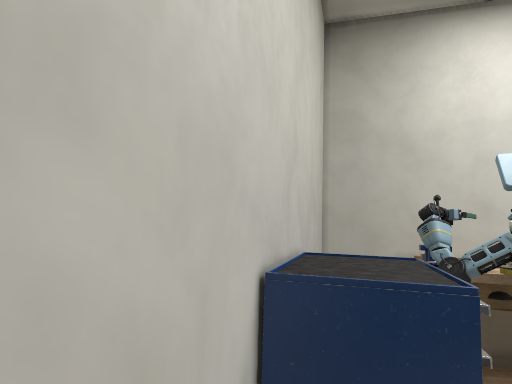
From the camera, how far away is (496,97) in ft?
7.37

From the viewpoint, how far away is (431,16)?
7.930 ft

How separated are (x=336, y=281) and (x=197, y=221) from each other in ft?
1.37

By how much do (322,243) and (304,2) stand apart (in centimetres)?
159.8

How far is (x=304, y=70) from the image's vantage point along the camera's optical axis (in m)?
1.57

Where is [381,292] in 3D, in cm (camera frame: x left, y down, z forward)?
(-27.9, 22.3, 73.1)

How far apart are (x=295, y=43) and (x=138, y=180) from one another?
1164 millimetres

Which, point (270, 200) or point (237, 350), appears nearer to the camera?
point (237, 350)

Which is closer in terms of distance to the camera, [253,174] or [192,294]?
[192,294]

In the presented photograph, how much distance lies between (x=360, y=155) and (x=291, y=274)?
186.7 centimetres

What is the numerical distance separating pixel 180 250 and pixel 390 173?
223.4 centimetres

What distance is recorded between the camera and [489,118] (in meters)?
2.25

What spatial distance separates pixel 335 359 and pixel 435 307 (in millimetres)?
246

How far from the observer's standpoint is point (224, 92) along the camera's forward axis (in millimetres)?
591

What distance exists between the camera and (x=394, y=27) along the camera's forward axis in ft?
8.15

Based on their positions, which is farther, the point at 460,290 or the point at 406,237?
the point at 406,237

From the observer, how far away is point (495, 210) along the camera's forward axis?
2181 mm

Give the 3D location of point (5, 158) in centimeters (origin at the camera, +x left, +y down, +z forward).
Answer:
(16.6, -2.2, 21.8)

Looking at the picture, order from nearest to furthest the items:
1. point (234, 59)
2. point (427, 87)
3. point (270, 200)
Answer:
point (234, 59)
point (270, 200)
point (427, 87)

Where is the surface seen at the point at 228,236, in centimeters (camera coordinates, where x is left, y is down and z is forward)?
(5.1, 8.3, 61.2)

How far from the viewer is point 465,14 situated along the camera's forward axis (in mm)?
2354

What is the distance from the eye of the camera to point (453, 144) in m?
2.29

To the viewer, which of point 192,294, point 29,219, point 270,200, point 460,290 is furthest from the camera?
point 270,200
